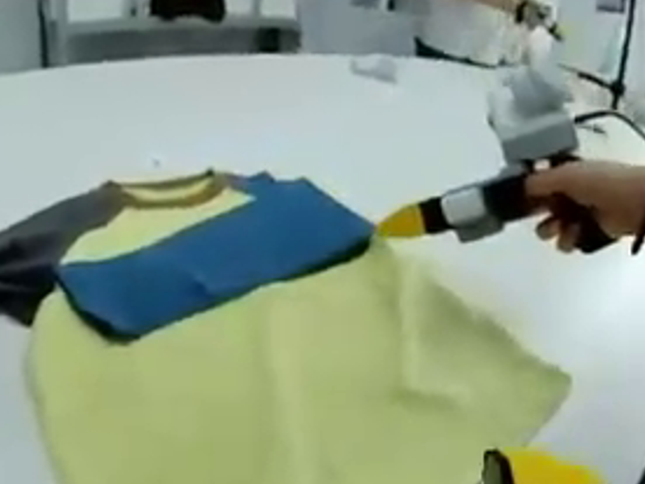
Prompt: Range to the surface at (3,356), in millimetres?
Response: about 235 millimetres

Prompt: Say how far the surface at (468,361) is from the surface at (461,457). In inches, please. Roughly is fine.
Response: about 3 inches

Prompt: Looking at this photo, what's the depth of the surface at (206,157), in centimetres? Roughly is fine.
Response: about 47 centimetres

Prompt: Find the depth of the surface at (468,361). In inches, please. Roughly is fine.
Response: about 13 inches

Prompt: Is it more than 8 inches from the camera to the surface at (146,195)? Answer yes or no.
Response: yes

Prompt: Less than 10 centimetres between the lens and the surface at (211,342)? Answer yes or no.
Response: no

